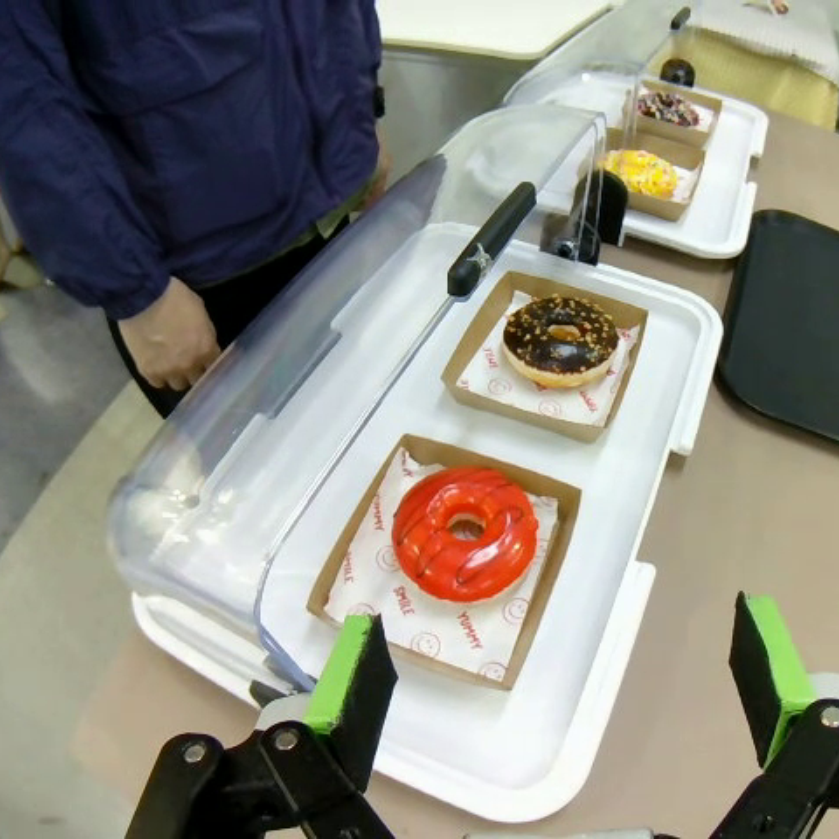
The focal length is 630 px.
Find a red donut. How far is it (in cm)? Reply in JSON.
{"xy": [460, 568], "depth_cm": 36.7}
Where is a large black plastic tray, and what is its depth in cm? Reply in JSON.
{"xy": [836, 348], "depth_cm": 56.4}
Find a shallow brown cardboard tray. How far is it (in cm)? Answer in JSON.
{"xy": [425, 450], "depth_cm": 43.2}
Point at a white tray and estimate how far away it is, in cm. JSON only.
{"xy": [506, 755], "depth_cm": 33.1}
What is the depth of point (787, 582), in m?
0.413
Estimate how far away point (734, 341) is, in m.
0.556
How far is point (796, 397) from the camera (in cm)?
52.1
